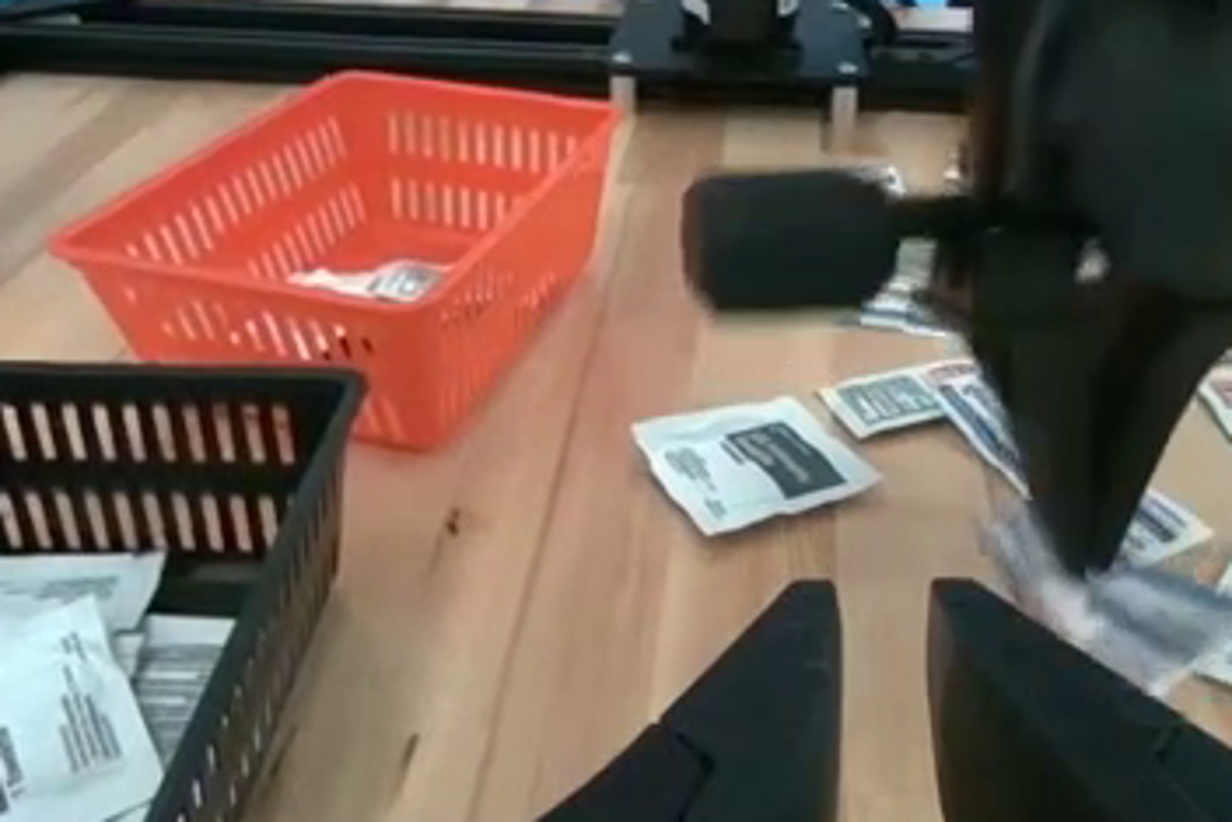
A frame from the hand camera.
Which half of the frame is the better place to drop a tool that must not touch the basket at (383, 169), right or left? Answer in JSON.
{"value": "right"}
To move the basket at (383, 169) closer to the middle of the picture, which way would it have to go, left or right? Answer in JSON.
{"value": "right"}
